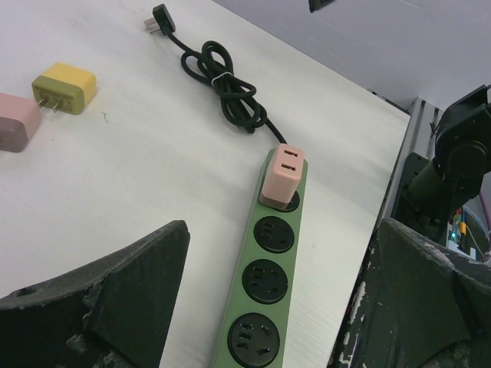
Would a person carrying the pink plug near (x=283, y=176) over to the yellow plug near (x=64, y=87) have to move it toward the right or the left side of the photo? Left
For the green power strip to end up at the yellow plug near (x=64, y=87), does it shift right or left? Left
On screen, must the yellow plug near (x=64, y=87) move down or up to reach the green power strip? Down
